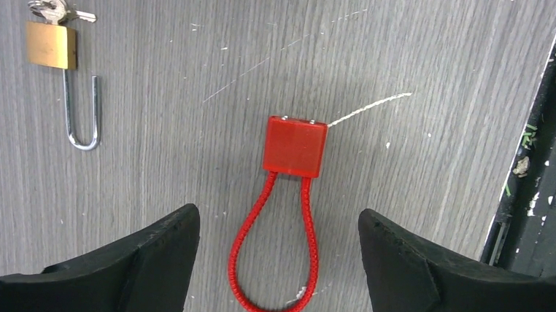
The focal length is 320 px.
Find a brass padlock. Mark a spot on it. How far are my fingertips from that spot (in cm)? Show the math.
Where the fingertips would meet: pixel (276, 214), depth ≈ 14.9 cm
Brass padlock: pixel (51, 39), depth ≈ 19.6 cm
Ahead = object depth - fingertip depth = 19.6 - 14.9 = 4.7 cm
Right of the fingertips ≈ -14.3 cm
Down from the fingertips ≈ -10.4 cm
Straight-line distance = √(ahead² + right² + down²) = √(4.7² + (-14.3)² + (-10.4)²) = 18.3 cm
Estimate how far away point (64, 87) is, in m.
0.212
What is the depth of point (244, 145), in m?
0.200
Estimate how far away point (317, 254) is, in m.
0.199
